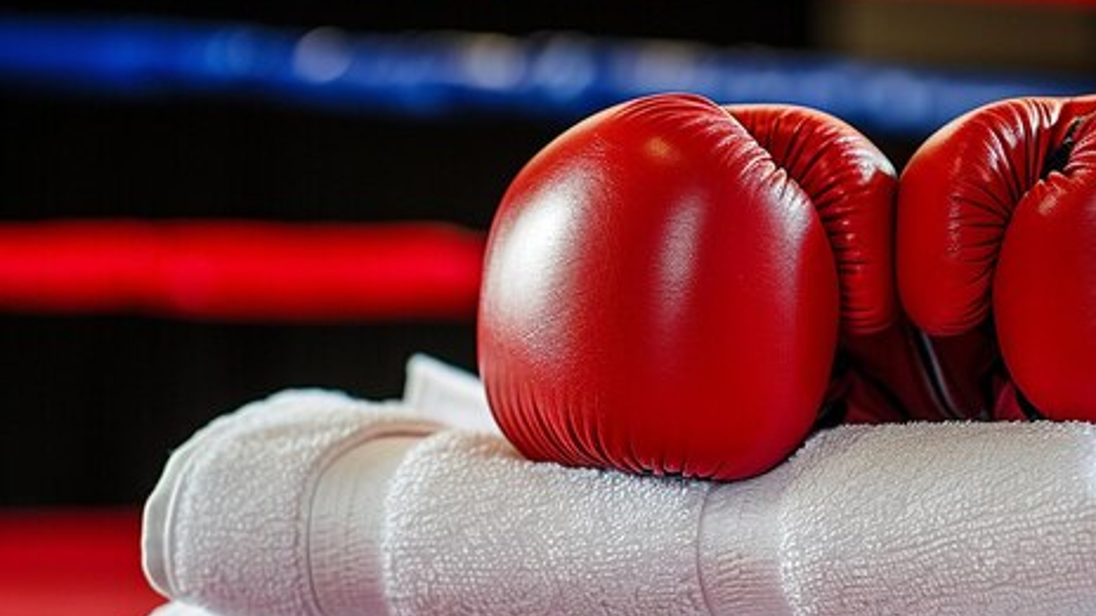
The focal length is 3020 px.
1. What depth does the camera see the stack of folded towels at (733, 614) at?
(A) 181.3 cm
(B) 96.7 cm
B
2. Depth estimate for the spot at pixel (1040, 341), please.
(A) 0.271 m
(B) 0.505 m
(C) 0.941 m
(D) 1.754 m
C
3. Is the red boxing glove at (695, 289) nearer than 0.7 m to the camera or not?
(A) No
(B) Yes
A
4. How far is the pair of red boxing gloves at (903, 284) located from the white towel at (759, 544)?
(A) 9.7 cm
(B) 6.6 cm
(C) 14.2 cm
A
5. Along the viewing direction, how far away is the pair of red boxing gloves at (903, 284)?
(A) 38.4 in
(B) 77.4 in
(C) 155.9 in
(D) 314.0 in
A
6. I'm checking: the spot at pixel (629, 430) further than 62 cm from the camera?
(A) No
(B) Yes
B
